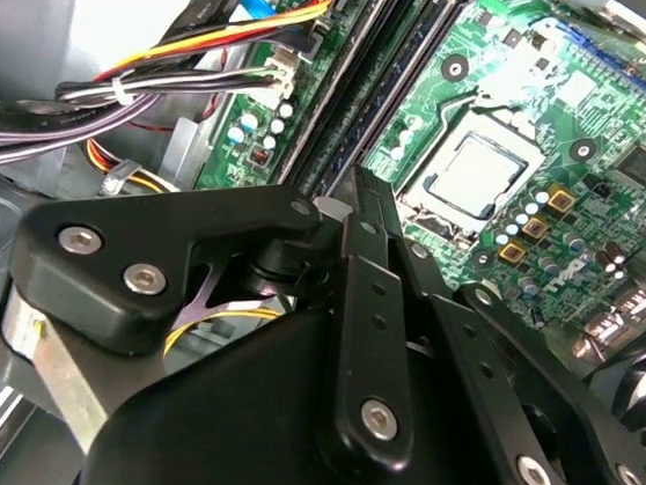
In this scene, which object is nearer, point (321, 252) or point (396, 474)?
point (396, 474)

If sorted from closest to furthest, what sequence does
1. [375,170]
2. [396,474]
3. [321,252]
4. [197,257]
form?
[396,474], [197,257], [321,252], [375,170]

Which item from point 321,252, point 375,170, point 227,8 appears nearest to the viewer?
point 321,252

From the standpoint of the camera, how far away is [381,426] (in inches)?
2.45

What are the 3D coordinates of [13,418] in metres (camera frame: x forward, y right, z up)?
(0.187, -0.125, -0.071)

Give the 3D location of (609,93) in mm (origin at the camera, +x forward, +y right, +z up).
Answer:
(199, 128, 67)

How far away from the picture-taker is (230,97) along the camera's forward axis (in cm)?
22.1

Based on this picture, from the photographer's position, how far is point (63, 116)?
0.535 feet

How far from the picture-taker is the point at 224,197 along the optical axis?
10.2 cm

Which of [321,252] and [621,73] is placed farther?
[621,73]

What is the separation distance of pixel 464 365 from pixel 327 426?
0.03 m

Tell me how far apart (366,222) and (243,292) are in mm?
37

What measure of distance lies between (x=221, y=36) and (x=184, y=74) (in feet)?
0.06

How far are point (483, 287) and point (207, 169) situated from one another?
0.16 m

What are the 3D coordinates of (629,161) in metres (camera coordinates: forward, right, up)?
(0.214, 0.146, 0.039)

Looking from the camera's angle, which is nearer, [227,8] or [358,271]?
[358,271]

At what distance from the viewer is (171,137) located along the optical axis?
0.23 m

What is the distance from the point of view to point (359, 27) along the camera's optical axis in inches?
7.27

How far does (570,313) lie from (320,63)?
205 mm

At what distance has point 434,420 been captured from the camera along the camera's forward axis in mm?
77

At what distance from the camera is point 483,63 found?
0.20m

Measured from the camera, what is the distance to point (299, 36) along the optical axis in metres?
0.17
